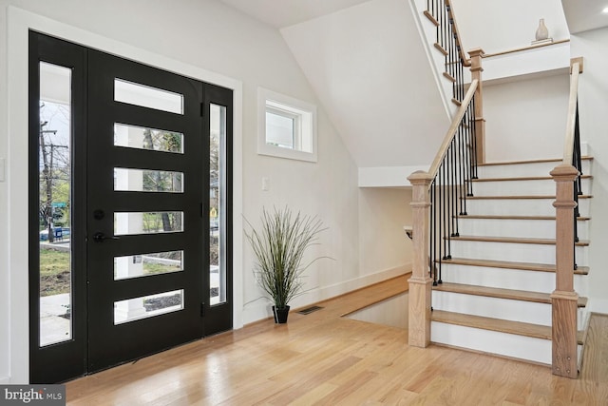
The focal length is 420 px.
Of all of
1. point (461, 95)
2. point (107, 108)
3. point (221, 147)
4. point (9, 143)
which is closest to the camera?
point (9, 143)

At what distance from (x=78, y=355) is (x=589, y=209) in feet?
13.9

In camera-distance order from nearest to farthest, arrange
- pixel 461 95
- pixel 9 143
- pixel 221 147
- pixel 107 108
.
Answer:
1. pixel 9 143
2. pixel 107 108
3. pixel 221 147
4. pixel 461 95

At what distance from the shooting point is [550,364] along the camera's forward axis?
2.67 m

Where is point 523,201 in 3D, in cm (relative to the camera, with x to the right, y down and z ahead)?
(198, -2, 381)

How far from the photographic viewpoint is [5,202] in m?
2.24

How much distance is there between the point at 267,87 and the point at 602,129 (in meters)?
3.24

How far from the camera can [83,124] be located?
259 centimetres

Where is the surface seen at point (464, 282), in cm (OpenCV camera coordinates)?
(129, 64, 343)

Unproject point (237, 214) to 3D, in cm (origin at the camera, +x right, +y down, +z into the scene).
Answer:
(-56, 10, 358)

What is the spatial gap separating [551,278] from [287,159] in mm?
2437

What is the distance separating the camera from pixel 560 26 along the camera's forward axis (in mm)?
5078

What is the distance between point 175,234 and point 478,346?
7.52ft

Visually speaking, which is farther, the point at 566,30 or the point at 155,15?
the point at 566,30

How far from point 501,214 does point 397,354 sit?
179cm

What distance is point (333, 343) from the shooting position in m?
3.19

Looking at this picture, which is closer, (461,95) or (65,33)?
(65,33)

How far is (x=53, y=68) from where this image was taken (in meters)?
2.48

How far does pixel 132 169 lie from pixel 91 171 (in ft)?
0.96

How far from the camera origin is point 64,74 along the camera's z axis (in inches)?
99.3

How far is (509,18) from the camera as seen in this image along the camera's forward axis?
17.8ft

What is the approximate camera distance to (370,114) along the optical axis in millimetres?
4453
